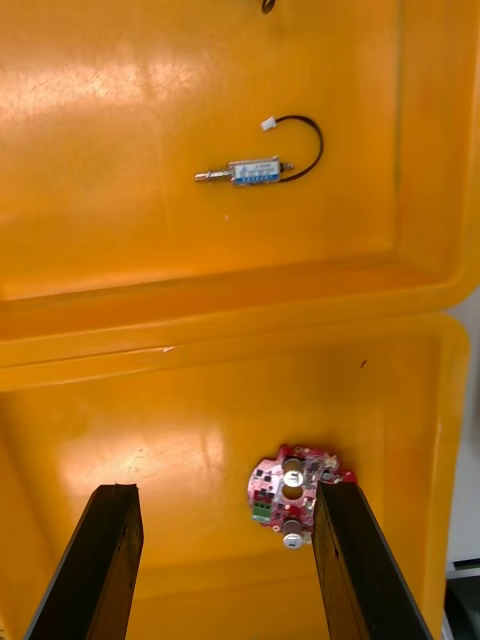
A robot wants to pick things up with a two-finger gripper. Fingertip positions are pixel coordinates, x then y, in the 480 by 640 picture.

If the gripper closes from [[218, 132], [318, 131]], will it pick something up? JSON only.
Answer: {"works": false, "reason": "misses"}

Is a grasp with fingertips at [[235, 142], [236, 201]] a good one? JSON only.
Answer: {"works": true}

